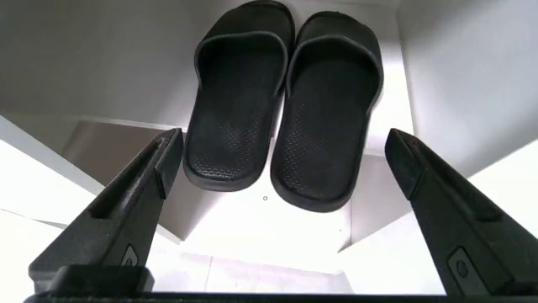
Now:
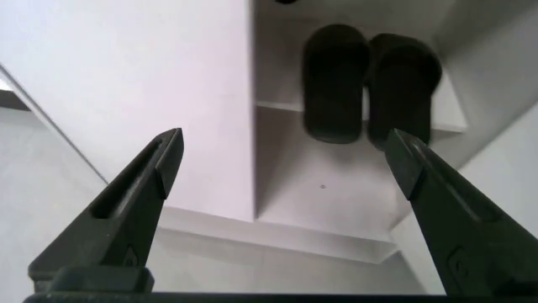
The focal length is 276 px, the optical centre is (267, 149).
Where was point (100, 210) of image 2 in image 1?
on the gripper
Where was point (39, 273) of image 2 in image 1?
on the gripper
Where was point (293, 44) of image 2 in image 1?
[198, 28]
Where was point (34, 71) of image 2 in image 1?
out of view
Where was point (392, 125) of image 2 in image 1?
[307, 159]
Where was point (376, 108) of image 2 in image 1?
[287, 130]
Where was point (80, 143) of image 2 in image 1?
out of view
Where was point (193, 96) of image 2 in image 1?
out of view
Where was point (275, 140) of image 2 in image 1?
hidden
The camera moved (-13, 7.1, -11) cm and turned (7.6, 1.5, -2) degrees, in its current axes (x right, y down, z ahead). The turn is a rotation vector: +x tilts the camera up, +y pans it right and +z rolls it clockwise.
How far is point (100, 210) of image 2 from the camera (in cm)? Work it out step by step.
In image 1: it moves with the camera, so can't triangulate
Depth by eye ≈ 7.9 cm
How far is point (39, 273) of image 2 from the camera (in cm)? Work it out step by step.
In image 1: it moves with the camera, so can't triangulate
Depth by eye ≈ 6.2 cm
